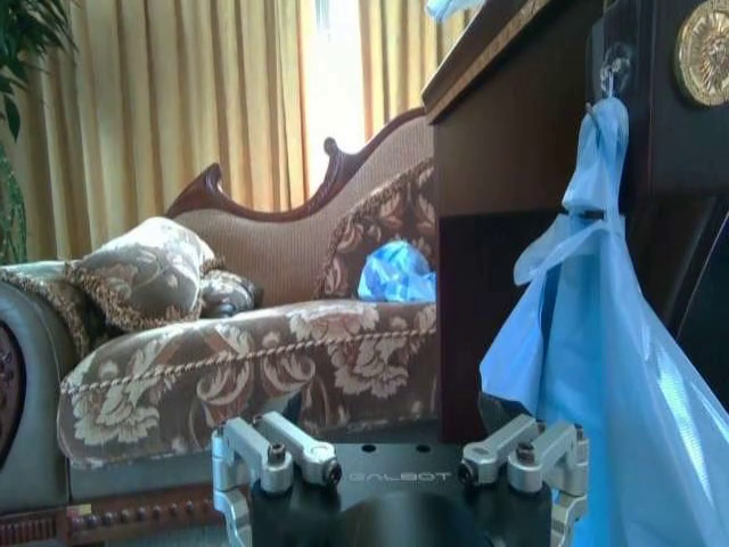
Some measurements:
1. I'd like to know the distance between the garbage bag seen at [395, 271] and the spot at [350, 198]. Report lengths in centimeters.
Just about 60.9 centimeters.
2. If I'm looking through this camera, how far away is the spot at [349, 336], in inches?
I'd say 37.0 inches.
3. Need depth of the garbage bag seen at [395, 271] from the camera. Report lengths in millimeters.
Estimated at 1345 millimeters.
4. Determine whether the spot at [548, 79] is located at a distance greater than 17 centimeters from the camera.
yes
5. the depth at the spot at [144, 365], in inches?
It's 34.7 inches away.
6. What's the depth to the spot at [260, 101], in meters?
Its depth is about 2.333 meters.
